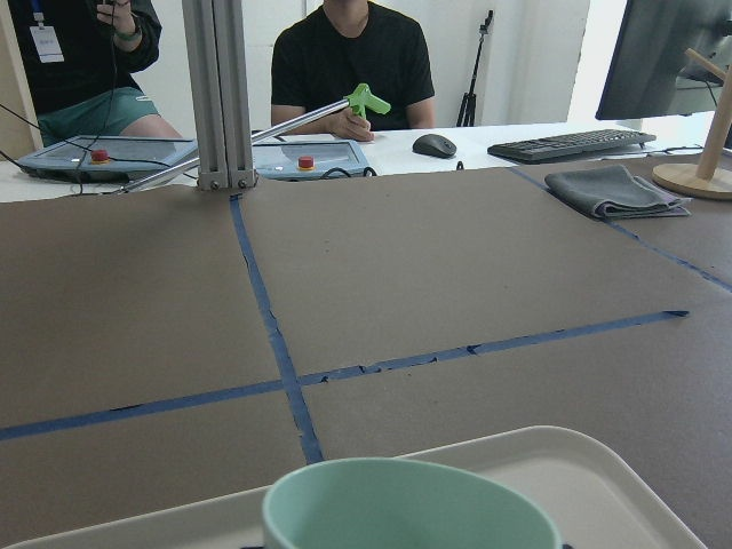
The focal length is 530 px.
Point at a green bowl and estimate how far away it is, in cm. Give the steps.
Position in the image: (357, 502)
Endpoints: (263, 503), (533, 503)
Size in pixels = 533 − 263 = 270 px
Actual size ≈ 8.5 cm
Depth = focal length × actual size ÷ size in pixels = 530 × 8.5 ÷ 270 = 16.7 cm
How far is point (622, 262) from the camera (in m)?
0.511
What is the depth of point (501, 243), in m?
0.543
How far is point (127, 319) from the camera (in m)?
0.395
